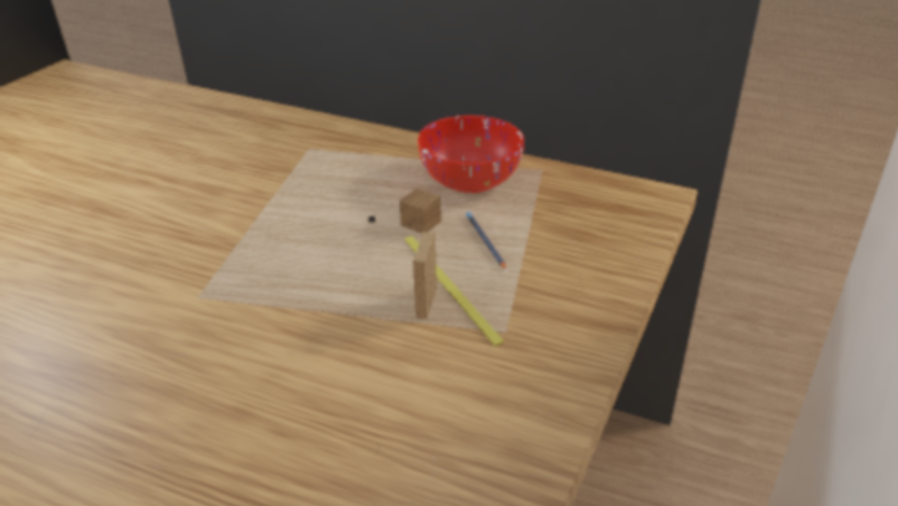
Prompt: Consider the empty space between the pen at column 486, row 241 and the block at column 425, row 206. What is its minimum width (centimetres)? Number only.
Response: 3.1

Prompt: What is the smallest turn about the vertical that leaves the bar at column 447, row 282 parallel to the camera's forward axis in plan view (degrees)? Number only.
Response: 26

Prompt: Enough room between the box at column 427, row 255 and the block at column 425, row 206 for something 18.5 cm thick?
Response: No.

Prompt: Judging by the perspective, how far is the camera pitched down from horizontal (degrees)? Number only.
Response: 34

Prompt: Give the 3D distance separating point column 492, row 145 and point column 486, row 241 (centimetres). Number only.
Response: 21.1

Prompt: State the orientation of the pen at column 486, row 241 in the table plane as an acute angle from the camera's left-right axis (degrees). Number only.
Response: 71

